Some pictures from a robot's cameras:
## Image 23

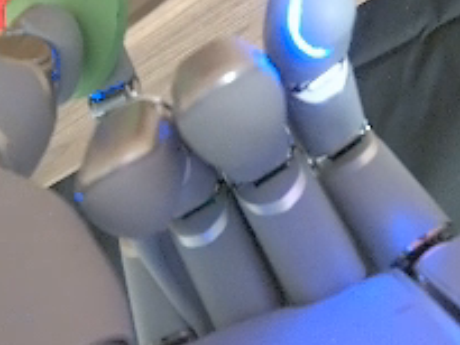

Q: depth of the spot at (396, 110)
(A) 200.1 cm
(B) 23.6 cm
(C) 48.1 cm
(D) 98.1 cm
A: C
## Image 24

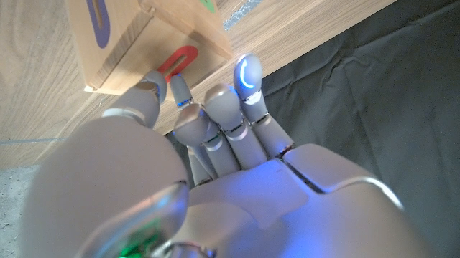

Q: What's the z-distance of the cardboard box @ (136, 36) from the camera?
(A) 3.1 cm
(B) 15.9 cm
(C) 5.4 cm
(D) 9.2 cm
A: D
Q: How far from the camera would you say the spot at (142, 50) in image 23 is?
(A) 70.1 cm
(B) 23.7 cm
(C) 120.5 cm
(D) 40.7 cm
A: D
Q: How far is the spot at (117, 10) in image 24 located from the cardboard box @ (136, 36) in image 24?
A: 1.7 cm.
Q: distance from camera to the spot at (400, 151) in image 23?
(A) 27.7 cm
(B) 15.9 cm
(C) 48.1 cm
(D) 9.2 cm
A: C
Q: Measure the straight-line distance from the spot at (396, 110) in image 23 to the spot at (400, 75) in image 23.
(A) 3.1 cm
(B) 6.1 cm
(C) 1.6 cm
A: A
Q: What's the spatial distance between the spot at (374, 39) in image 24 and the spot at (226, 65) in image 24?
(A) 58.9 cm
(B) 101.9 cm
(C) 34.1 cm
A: C
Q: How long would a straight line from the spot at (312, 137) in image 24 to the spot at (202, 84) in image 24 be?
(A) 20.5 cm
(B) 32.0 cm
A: B
